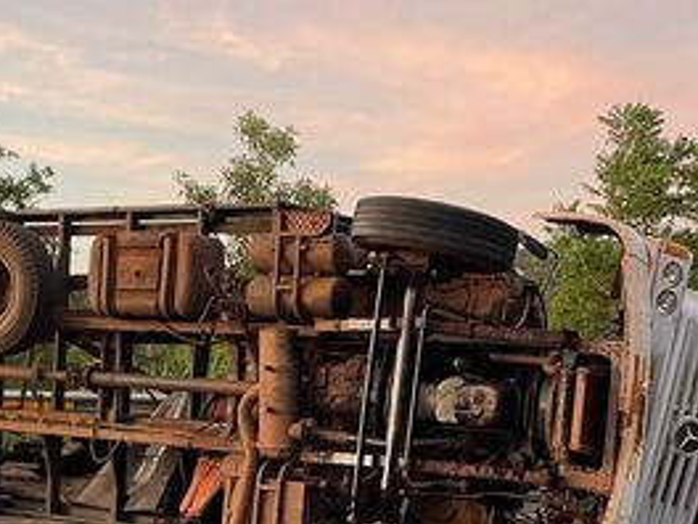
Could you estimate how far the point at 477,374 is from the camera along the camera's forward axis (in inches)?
265

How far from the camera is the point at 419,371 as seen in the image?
261 inches

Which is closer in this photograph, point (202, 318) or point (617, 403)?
point (617, 403)

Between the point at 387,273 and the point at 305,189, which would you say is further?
the point at 305,189

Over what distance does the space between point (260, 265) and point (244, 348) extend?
695 mm

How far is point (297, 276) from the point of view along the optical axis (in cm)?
713

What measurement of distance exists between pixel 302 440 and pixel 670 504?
217 centimetres

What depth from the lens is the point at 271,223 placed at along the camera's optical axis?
24.3 feet

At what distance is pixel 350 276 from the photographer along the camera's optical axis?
7.13m

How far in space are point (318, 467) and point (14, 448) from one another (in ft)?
13.9

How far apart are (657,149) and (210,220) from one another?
18111 millimetres

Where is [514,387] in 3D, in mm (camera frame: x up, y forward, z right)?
(-718, 6594, 945)

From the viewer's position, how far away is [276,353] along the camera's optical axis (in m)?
7.12

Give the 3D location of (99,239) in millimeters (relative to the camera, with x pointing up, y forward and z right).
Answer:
(148, 8240, -1745)

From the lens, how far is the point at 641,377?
6.02m

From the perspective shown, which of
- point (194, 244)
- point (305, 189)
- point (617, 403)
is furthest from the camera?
point (305, 189)

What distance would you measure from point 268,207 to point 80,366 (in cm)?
218

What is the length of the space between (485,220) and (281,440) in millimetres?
1789

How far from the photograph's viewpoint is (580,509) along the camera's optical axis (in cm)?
622

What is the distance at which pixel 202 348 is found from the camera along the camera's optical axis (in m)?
8.13

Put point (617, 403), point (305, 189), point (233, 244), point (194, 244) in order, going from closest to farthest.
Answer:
point (617, 403), point (194, 244), point (233, 244), point (305, 189)

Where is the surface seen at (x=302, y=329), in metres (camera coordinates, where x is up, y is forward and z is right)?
(-0.42, 7.13, -0.28)

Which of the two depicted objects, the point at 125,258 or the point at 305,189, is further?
the point at 305,189
